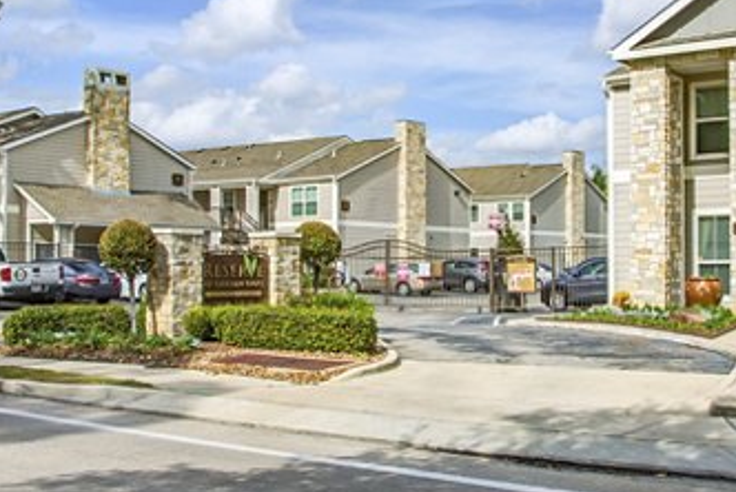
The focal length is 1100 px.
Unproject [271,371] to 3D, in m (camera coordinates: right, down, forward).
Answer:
(-1.28, 1.66, 14.71)

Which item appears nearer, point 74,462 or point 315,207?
point 74,462

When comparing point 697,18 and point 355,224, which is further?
point 355,224

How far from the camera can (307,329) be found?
54.2ft

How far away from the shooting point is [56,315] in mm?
18723

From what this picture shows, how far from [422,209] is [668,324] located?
104 ft

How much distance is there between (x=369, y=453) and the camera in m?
10.1

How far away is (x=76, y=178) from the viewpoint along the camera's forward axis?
41.6 meters

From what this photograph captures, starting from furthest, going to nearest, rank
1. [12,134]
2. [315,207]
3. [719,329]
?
[315,207] > [12,134] > [719,329]

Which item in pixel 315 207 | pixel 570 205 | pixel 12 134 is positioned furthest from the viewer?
pixel 570 205

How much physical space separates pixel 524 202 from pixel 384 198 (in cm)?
954

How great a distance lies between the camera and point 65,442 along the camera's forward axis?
1052cm

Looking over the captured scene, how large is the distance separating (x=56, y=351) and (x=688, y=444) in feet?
35.6

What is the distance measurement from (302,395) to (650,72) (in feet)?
45.3

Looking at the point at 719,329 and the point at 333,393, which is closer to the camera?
the point at 333,393

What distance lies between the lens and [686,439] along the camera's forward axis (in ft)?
33.6

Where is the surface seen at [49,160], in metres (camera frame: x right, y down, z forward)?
(-11.76, -3.16, 40.45)

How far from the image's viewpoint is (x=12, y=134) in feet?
135

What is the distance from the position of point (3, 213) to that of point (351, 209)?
15.5m

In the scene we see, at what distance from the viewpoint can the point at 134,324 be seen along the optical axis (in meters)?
18.5

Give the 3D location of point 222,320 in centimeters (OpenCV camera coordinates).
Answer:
(-232, 118, 1766)

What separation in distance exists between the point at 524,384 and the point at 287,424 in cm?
352

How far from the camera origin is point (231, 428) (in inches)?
455
